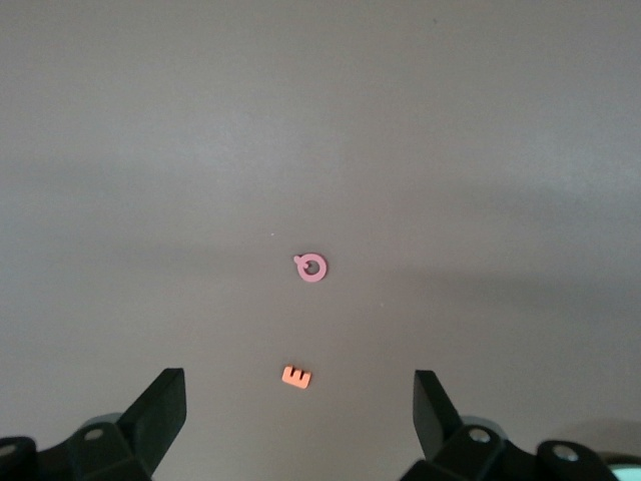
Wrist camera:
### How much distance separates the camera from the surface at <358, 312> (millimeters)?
449

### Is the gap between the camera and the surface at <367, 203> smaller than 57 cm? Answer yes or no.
yes

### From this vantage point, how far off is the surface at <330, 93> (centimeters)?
41.0

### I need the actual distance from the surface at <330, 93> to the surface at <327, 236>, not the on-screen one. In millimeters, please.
154

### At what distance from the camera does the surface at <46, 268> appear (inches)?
19.5

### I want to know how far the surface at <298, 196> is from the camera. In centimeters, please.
43.5

